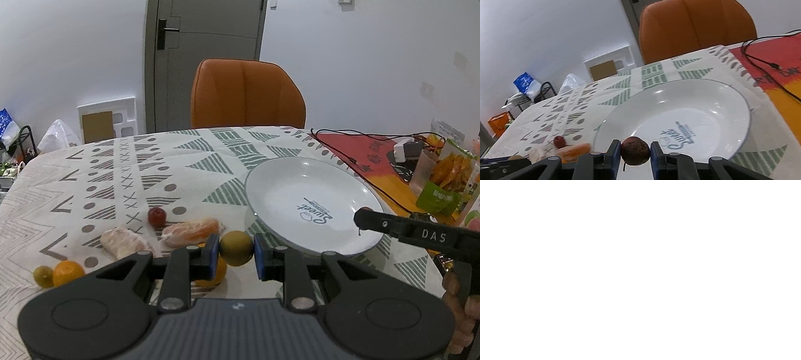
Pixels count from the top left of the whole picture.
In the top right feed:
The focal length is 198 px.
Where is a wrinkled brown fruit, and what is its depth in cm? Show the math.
Position in the image: (635, 150)
Edges: (635, 136), (635, 165)
Size in the image = 165 − 136 = 29 px
Physical size ≈ 1.9 cm
Depth = focal length × physical size ÷ size in the image = 198 × 1.9 ÷ 29 = 13.0 cm
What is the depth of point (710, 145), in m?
0.224
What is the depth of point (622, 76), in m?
0.543
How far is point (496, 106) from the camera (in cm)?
213.0
